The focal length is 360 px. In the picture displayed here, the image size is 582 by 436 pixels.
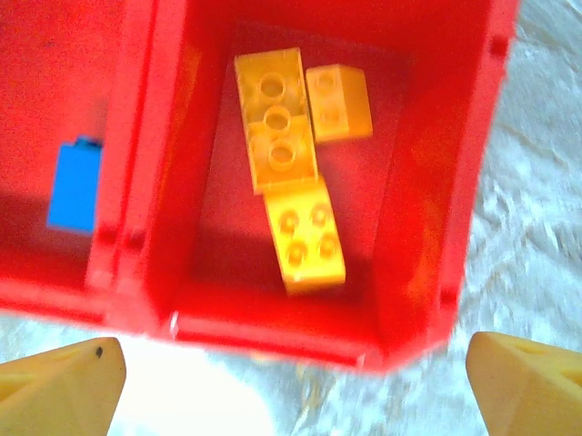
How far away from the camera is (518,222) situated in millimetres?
207

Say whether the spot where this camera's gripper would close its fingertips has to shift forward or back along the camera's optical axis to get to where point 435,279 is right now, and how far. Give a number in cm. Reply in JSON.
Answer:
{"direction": "forward", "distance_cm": 3.4}

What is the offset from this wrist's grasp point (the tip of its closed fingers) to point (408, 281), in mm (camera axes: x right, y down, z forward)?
(48, -9, 55)

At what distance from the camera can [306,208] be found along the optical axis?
179mm

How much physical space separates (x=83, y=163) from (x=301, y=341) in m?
0.13

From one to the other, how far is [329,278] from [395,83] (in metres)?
0.11

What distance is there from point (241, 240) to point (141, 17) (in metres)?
0.12

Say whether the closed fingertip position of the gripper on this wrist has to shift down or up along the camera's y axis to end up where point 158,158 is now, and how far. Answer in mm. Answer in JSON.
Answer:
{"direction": "up", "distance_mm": 55}

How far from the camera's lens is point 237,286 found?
0.20 m

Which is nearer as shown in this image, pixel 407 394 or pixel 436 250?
pixel 436 250

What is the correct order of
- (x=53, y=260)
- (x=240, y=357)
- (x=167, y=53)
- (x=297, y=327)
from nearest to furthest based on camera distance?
(x=167, y=53)
(x=297, y=327)
(x=53, y=260)
(x=240, y=357)

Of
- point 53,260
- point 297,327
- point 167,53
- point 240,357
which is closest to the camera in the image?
point 167,53

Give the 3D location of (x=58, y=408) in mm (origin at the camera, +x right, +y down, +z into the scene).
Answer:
(-46, 38, 70)

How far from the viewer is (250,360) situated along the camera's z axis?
0.21 m

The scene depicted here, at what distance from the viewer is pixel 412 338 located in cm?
13.8

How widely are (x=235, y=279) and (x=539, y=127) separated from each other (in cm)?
19.5

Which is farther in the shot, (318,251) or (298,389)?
(298,389)

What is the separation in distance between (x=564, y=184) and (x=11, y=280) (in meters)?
0.29

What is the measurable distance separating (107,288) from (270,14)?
14.8cm

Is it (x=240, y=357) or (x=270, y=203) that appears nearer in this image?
(x=270, y=203)

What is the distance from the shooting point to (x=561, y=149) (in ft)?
0.67

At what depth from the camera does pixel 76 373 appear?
0.249 feet

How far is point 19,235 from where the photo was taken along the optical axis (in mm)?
193

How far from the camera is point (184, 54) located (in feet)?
0.39

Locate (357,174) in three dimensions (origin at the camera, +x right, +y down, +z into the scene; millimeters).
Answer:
(36, -24, 198)

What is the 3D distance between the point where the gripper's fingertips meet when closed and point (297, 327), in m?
0.07

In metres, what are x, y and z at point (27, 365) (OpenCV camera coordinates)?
(-0.056, 0.031, 0.075)
